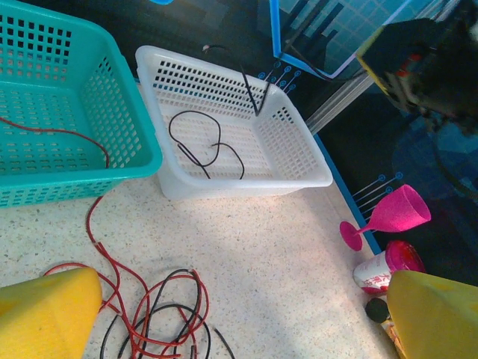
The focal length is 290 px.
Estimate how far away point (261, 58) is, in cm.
64.3
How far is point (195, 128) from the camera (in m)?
0.565
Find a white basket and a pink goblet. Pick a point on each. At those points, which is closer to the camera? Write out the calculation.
White basket: at (274, 143), depth ≈ 64.5 cm
Pink goblet: at (402, 209), depth ≈ 56.0 cm
Depths: 56.0 < 64.5
Closer to the camera: pink goblet
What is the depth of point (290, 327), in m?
0.442
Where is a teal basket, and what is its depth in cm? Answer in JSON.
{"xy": [67, 78], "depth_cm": 43.5}
